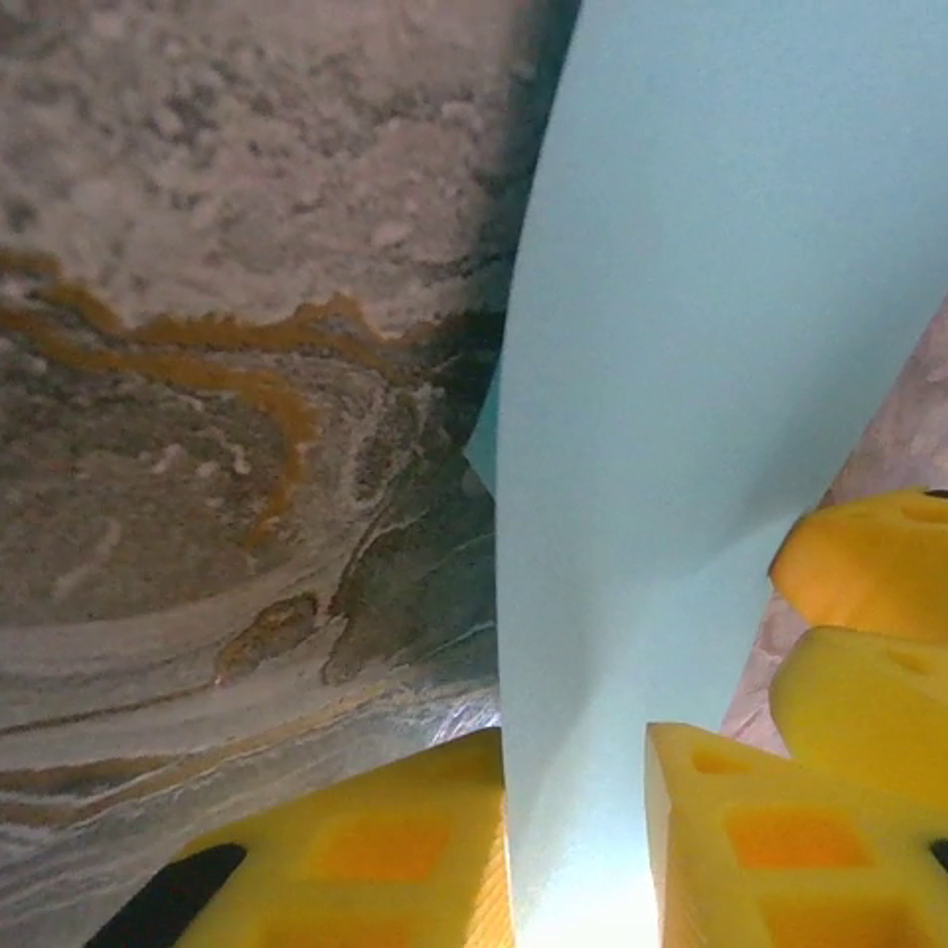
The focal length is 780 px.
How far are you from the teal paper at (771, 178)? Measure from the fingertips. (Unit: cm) About 7.0 centimetres.
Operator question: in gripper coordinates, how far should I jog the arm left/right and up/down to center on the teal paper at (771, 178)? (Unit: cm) 1.9 centimetres to the right; 6.5 centimetres up.
